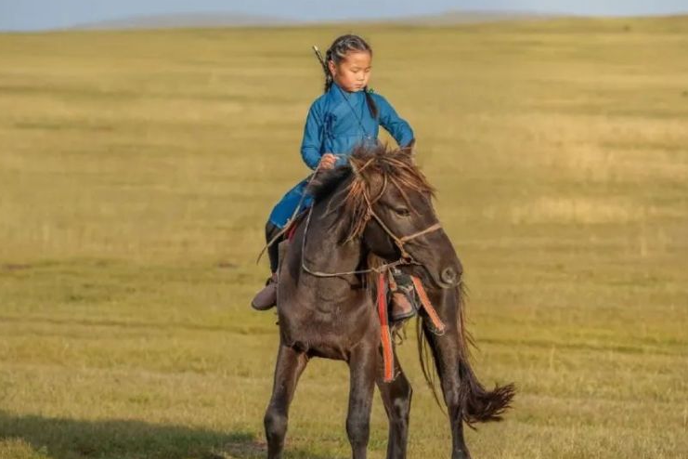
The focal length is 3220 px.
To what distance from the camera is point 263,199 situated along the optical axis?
203ft

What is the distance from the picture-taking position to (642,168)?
67.8 meters

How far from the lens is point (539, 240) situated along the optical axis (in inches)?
2126

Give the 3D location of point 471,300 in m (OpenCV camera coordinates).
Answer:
(1.71, 0.96, 43.34)

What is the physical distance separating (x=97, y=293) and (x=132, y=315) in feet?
9.92

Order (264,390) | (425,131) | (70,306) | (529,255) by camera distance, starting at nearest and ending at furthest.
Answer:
(264,390), (70,306), (529,255), (425,131)

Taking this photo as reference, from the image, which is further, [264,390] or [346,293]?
[264,390]

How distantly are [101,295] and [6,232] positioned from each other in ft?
36.7

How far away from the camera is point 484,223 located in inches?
2261

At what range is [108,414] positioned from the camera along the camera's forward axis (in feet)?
88.4

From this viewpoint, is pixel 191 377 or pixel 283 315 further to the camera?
pixel 191 377

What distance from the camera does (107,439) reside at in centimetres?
2402

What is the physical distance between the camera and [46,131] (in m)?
79.1

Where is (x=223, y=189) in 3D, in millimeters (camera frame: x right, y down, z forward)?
(-2408, -806, 64317)

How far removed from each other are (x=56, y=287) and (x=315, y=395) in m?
14.7

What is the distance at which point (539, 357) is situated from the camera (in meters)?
35.3

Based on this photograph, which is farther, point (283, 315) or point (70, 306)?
point (70, 306)

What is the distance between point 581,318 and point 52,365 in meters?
10.1

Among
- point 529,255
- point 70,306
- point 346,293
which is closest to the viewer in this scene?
point 346,293

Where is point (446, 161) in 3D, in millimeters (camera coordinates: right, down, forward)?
(2234, -1492, 70486)

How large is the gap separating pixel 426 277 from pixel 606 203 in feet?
141

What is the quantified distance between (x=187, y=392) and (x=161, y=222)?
27.3 metres

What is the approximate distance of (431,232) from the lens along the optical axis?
58.0ft
